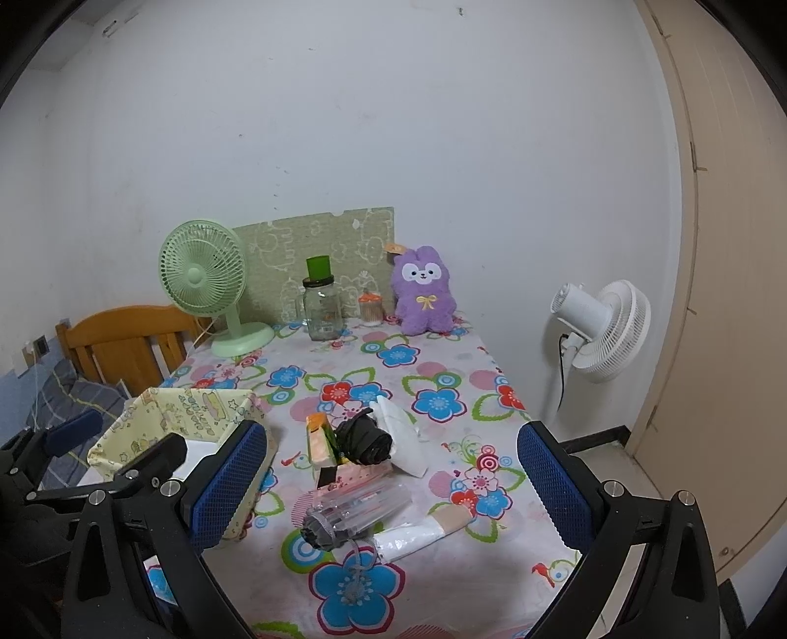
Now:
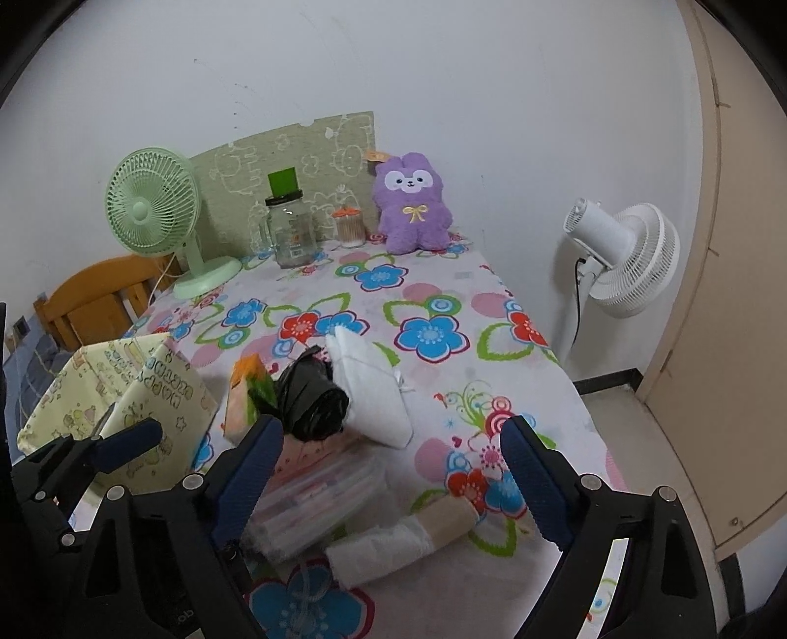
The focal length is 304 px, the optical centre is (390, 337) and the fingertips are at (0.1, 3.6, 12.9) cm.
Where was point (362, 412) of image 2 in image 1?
[399, 451]
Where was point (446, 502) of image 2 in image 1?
[453, 508]
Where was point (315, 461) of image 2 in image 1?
[366, 480]
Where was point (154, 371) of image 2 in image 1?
[244, 417]
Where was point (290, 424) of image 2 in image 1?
[357, 454]
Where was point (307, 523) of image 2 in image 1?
[365, 515]
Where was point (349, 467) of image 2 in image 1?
[388, 485]
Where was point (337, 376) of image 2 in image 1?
[383, 428]
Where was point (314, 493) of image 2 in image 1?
[369, 498]
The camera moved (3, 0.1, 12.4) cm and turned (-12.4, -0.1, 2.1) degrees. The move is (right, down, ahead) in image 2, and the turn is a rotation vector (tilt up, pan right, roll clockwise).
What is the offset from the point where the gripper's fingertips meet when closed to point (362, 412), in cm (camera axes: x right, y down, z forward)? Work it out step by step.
Match in image 1: (399, 451)
Lens distortion: small
Without the rotation = (399, 451) rotated by (12.4, 0.1, -2.1) degrees = (402, 380)
Shift in x = 402 - 362 = 40 px
Pixels from centre = 402 - 390 = 12 px
Depth = (focal length * move right - pixels from centre * move ahead) / shift = (304 * 3 - 12 * 12.4) / 40 = (912 - 148.8) / 40 = 763.2 / 40 = 19.1 cm
Right of the camera: about -1.8 cm
Down from the camera: about 4.9 cm
From the fingertips = (right, down, depth) - fingertips = (-1.8, 4.9, 19.1) - (0.1, 3.6, 12.9) = (-1.9, 1.3, 6.2) cm
Is that point where the fingertips would close? no
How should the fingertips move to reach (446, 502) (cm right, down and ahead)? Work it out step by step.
Match in image 1: (453, 508)
Lens distortion: too large to triangulate
Depth: about 17.2 cm
Right of the camera: about 3.6 cm
Down from the camera: about 10.6 cm
From the fingertips = (right, down, depth) - fingertips = (3.6, 10.6, 17.2) - (0.1, 3.6, 12.9) = (3.5, 7.0, 4.3) cm
Is that point where the fingertips would close? no
